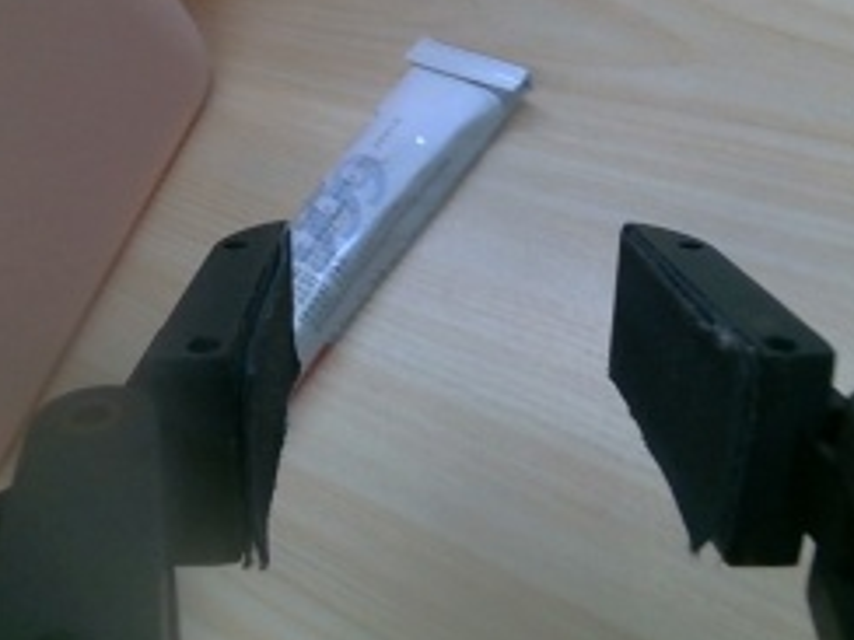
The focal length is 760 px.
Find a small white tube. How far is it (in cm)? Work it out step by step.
Location: (442, 113)
Endpoints: (339, 165), (422, 223)
Apparent span = √((422 − 339)² + (223 − 165)²) = 101 px
Real span ≈ 2.4 cm
Depth = focal length × real span ÷ apparent span = 760 × 2.4 ÷ 101 = 18.1 cm
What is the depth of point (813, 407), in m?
0.07
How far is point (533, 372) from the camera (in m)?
0.17
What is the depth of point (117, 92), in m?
0.18
